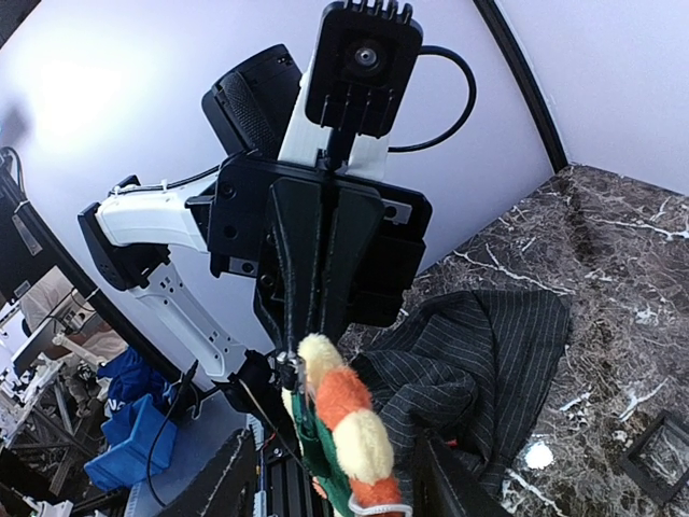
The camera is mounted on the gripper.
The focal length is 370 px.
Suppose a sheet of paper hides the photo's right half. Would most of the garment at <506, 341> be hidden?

yes

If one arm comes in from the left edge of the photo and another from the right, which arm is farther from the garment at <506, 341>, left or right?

left

